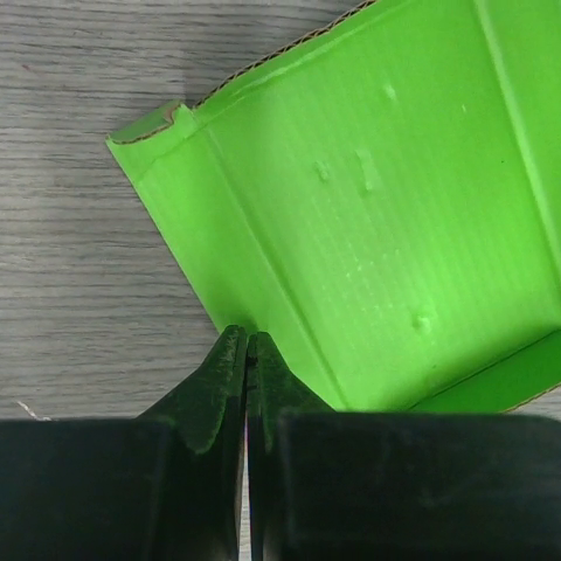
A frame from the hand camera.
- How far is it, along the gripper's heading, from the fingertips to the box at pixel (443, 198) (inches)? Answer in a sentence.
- In the pointing direction, the distance still to close between the jaws and the box at pixel (443, 198) is 1.2 inches.
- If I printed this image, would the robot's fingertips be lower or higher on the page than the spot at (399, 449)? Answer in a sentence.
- The robot's fingertips are higher in the image.
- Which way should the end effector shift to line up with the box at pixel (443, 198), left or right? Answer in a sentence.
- Aligning the TCP with the box at pixel (443, 198) requires a shift to the right.
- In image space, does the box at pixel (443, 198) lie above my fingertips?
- Yes.
